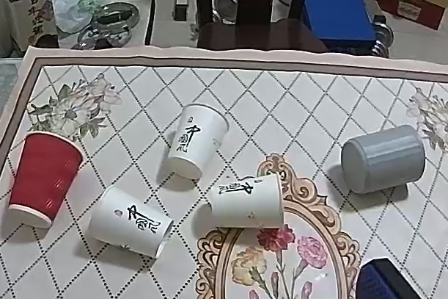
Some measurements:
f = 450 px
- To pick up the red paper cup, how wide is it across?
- 7.2 cm
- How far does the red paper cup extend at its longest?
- 12.3 cm
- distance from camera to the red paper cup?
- 57.0 cm
